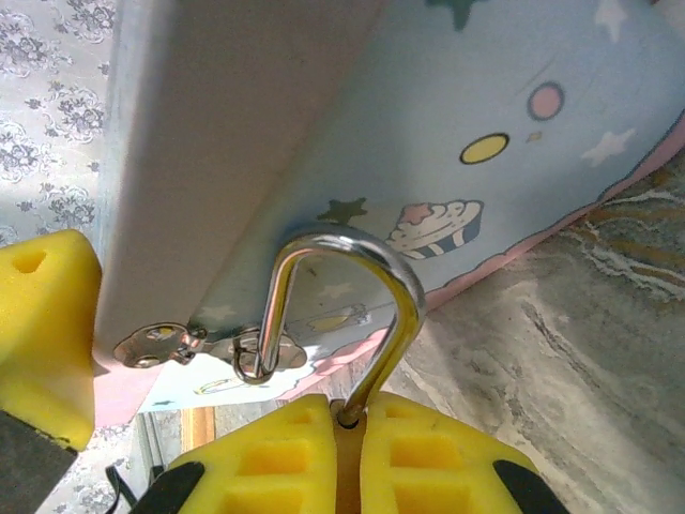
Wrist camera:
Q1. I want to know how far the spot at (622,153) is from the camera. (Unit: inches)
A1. approximately 2.5in

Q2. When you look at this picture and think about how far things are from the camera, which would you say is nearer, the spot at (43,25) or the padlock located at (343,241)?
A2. the padlock located at (343,241)

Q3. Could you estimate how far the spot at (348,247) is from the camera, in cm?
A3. approximately 6.1cm

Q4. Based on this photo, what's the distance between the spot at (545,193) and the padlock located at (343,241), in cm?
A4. approximately 3.6cm

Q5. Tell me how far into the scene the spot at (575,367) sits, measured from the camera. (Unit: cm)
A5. approximately 7.5cm

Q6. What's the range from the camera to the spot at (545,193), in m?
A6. approximately 0.070m

